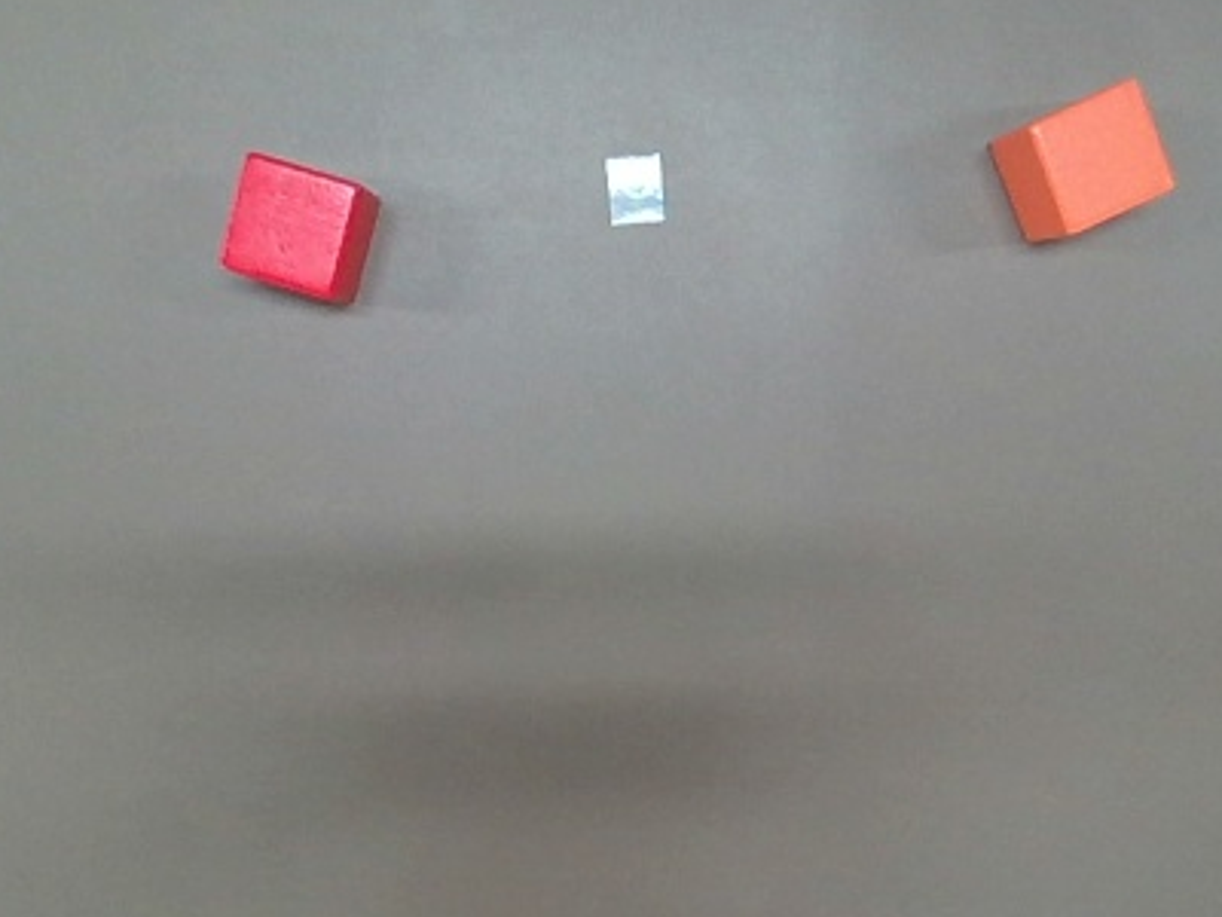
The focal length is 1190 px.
**Question:** To be centred horizontally in the shot, must the red block at pixel [303, 224] move to the right or to the left?
**Answer:** right

**Question:** From this view, does the red block at pixel [303, 224] appear narrower than 0.02 metres?
**Answer:** no

